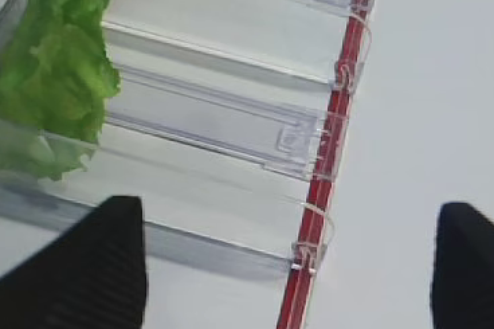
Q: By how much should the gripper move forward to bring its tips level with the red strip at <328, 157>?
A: 7.6 in
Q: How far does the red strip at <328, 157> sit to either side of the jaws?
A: right: 0.6 in
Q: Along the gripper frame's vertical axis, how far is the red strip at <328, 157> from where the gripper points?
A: down: 3.2 in
